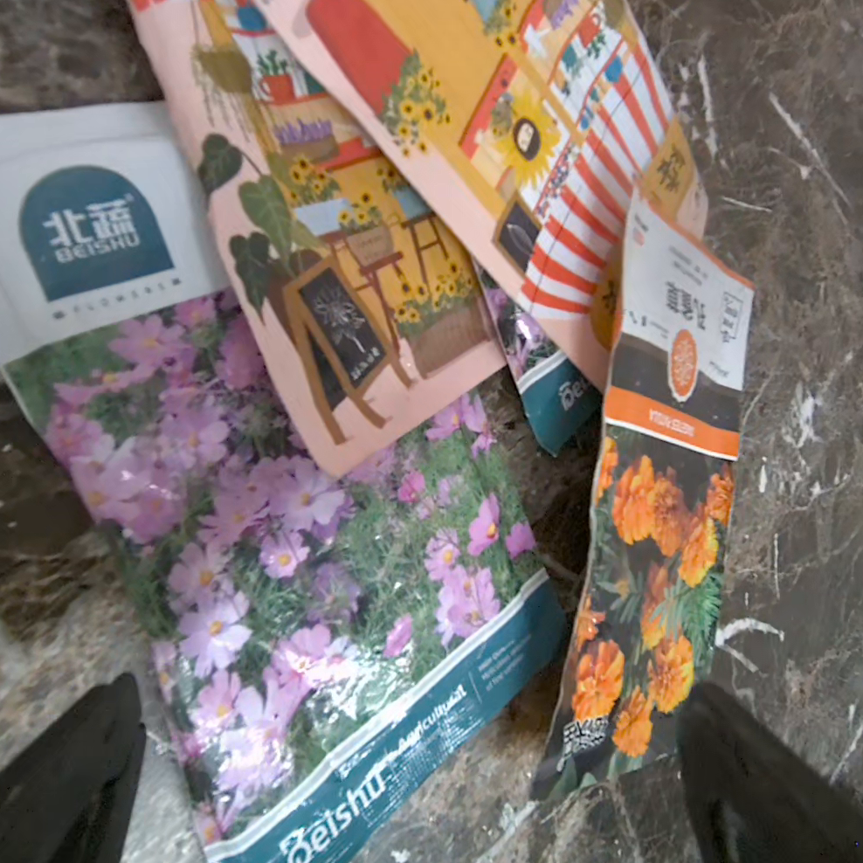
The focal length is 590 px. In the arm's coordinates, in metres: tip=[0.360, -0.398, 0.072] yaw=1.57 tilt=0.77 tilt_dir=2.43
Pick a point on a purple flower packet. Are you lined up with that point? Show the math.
Purple flower packet: at (277, 554)
Where the gripper would land if lowered vertically: (290, 635)
Gap right in the picture ≈ -0.003 m
Gap up in the picture ≈ 0.017 m
Picture right, in the arm's axes = (cos(yaw), sin(yaw)) = (cos(1.57), sin(1.57)) = (0.001, 1.000)
Picture up, in the arm's axes = (-sin(yaw), cos(yaw)) = (-1.000, 0.001)
Move = gap right · picture right + gap up · picture up = -0.003 · (0.001, 1.000) + 0.017 · (-1.000, 0.001) = (-0.017, -0.003) m
New position = tip + move = (0.360, -0.398) + (-0.017, -0.003) = (0.343, -0.401) m
Distance to move = √((-0.017)² + (-0.003)²) = 0.017 m
Lined up (within 0.02 m)? 0.017 < 0.02, so yes
